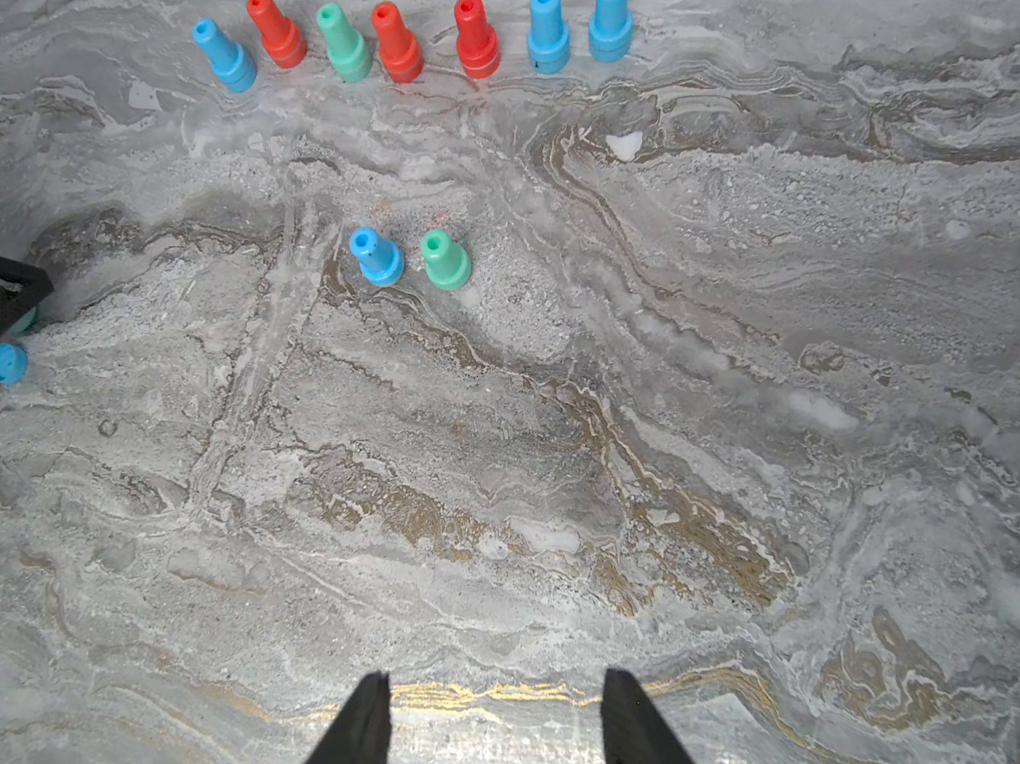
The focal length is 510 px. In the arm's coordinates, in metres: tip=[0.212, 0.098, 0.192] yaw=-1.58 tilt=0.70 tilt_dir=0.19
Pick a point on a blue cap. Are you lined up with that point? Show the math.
Blue cap: at (7, 362)
Going straight down, the gripper lands at: (559, 596)
Error right in the image: about -0.379 m
Error up in the image: about 0.134 m
Image right, in the arm's axes = (cos(yaw), sin(yaw)) = (cos(-1.58), sin(-1.58)) = (-0.009, -1.000)
Image up, in the arm's axes = (-sin(yaw), cos(yaw)) = (1.000, -0.009)
Move = error right * image right + error up * image up = -0.379 * (-0.009, -1.000) + 0.134 * (1.000, -0.009) = (0.137, 0.378) m
Target = tip + move = (0.212, 0.098) + (0.137, 0.378) = (0.349, 0.476) m
Length of the move = sqrt(0.137^2 + 0.378^2) = 0.402 m
Lined up (within 0.02 m)? 0.402 >= 0.02, so no
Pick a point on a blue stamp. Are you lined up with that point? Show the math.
Blue stamp: at (377, 255)
Going straight down, the gripper lands at: (559, 596)
Error right in the image: about -0.100 m
Error up in the image: about 0.174 m
Image right, in the arm's axes = (cos(yaw), sin(yaw)) = (cos(-1.58), sin(-1.58)) = (-0.009, -1.000)
Image up, in the arm's axes = (-sin(yaw), cos(yaw)) = (1.000, -0.009)
Move = error right * image right + error up * image up = -0.100 * (-0.009, -1.000) + 0.174 * (1.000, -0.009) = (0.175, 0.098) m
Target = tip + move = (0.212, 0.098) + (0.175, 0.098) = (0.387, 0.196) m
Length of the move = sqrt(0.175^2 + 0.098^2) = 0.201 m
Lined up (within 0.02 m)? 0.201 >= 0.02, so no
